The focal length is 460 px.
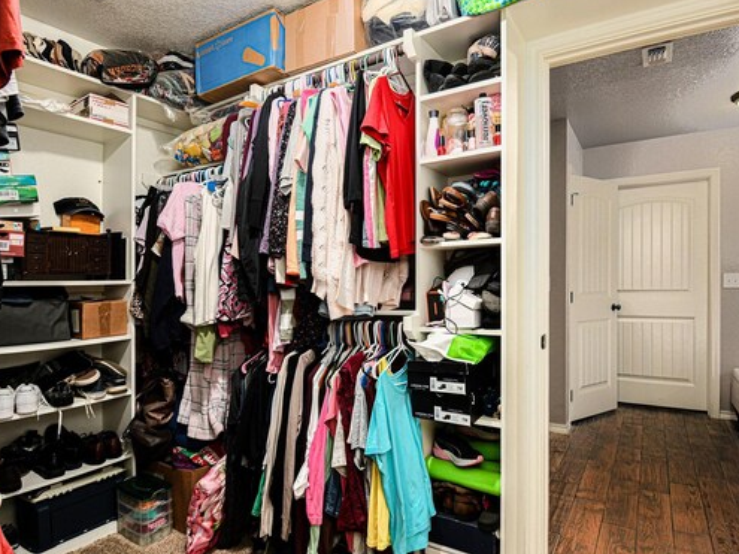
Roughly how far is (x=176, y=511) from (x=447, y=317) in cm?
170

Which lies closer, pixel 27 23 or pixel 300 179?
pixel 300 179

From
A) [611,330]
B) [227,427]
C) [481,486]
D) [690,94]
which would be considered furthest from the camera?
[611,330]

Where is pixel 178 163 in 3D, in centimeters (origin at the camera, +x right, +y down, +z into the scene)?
(-120, -72, 296)

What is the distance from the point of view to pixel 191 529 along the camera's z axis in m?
2.12

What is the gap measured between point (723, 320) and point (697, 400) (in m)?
0.75

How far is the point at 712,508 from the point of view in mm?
2388

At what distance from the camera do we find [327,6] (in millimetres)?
2136

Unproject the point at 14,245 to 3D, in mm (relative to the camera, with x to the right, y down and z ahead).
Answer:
(-1546, -136, 2066)

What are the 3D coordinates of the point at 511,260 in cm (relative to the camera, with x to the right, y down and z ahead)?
(52, -6, 166)

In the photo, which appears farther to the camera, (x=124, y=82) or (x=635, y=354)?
(x=635, y=354)

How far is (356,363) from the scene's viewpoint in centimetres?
183

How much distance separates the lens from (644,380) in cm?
427

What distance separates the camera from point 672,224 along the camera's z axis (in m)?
4.16

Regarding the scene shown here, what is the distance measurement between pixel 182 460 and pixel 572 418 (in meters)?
2.96

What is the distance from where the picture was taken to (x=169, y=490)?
2.32m

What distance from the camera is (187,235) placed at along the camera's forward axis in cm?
226

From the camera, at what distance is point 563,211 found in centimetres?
370

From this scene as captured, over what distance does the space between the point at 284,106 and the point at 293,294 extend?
0.83m

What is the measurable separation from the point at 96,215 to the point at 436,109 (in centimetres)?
184

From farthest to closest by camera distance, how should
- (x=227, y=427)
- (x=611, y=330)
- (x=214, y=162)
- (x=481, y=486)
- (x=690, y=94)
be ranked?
(x=611, y=330)
(x=690, y=94)
(x=214, y=162)
(x=227, y=427)
(x=481, y=486)

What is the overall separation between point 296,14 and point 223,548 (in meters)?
2.54

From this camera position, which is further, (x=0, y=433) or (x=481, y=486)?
(x=0, y=433)
